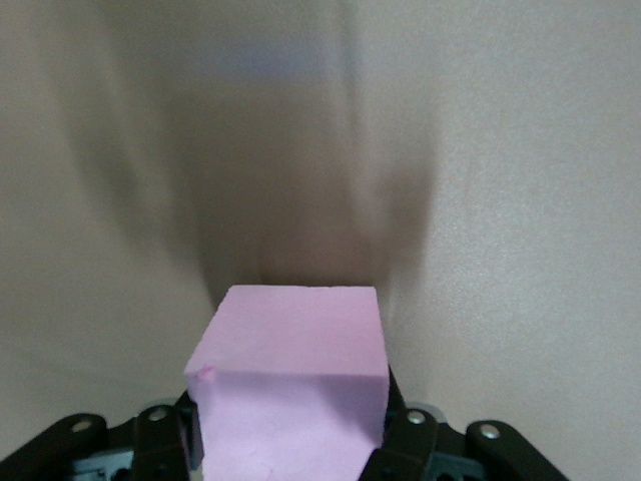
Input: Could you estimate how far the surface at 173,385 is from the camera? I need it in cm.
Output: 20.8 cm
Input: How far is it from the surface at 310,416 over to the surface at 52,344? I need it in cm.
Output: 16.8 cm
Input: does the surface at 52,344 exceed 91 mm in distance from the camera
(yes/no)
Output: Yes
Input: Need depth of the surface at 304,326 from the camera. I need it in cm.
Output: 13.8 cm
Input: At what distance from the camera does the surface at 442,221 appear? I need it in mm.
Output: 154 mm
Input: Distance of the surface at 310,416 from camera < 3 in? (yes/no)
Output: No
